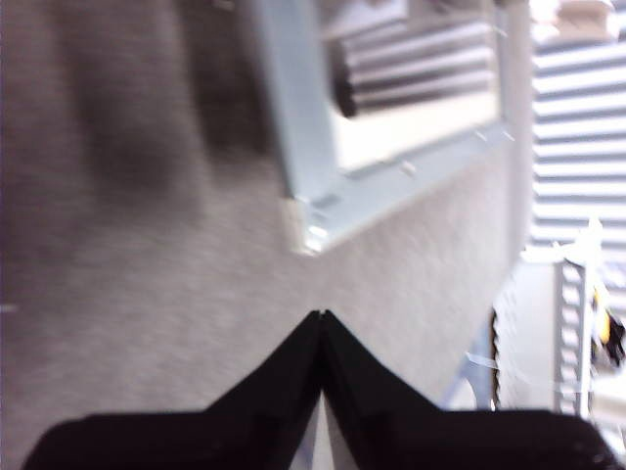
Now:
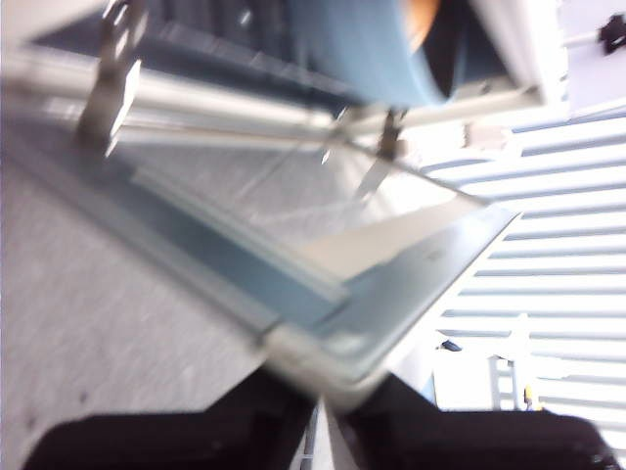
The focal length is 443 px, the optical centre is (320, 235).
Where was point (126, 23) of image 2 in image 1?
out of view
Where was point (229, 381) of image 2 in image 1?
[388, 186]
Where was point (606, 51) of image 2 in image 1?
out of view
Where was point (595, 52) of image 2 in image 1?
out of view
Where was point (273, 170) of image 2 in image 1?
out of view
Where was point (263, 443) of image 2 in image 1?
on the gripper
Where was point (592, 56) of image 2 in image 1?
out of view
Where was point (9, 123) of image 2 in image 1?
out of view
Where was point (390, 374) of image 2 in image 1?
on the gripper
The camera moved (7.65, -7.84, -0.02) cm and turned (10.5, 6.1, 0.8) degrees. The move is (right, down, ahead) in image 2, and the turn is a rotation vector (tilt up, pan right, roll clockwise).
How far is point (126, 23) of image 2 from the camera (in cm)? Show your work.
In image 1: out of view, so can't triangulate
Estimated depth ≈ 13.8 cm
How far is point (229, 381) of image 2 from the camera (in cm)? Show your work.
In image 1: (388, 186)
Lens distortion: small
With the camera's turn undone = (388, 186) rotated by (-10.5, -6.1, -0.8) degrees = (340, 267)
Parallax in y = 267 - 381 = -114 px
Pixels from centre = 267 - 235 = 32 px
Depth = (focal length · move down - pixels from centre · move ahead) / parallax = (443 · (-7.84) - 32 · (-0.02)) / (-114) = (-3473.12 - (-0.64)) / (-114) = -3472.48 / (-114) = 30.5 cm
